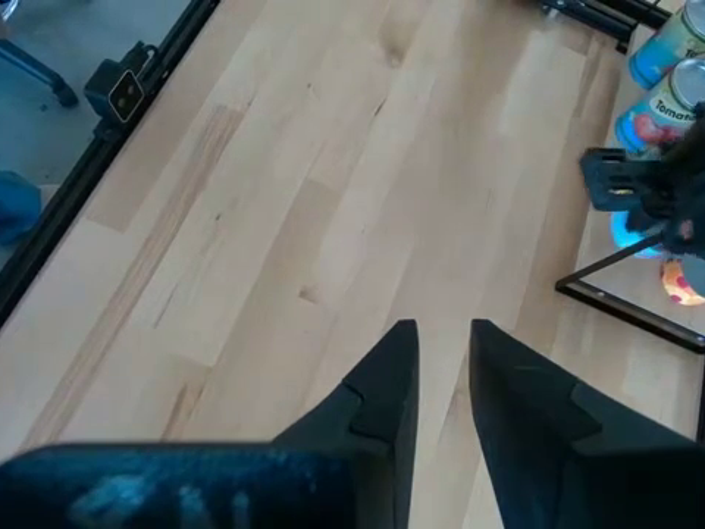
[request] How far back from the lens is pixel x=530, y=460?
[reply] 2.7 inches.
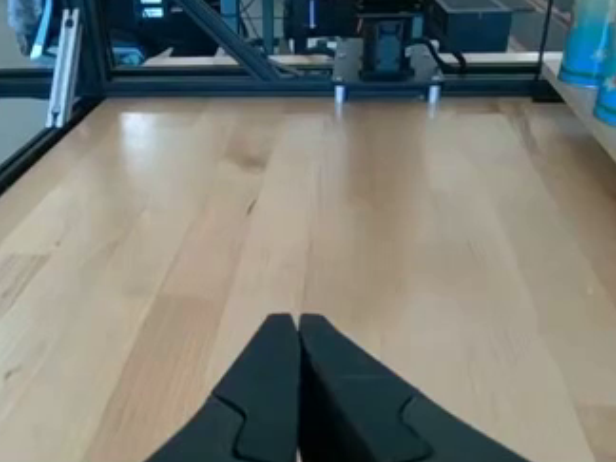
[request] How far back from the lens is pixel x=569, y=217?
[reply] 19.1 inches.
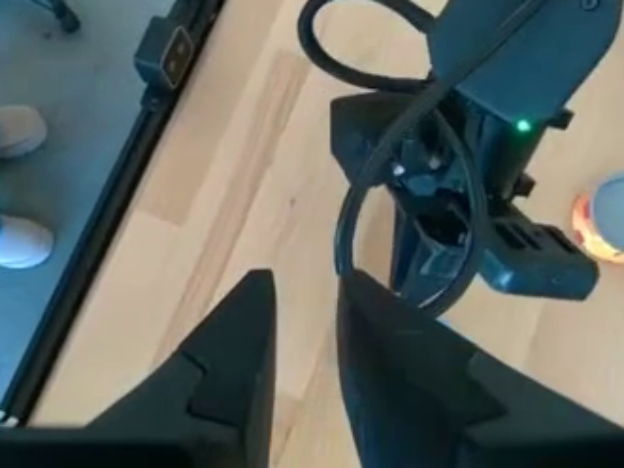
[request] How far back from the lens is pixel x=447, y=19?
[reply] 9.6 inches.
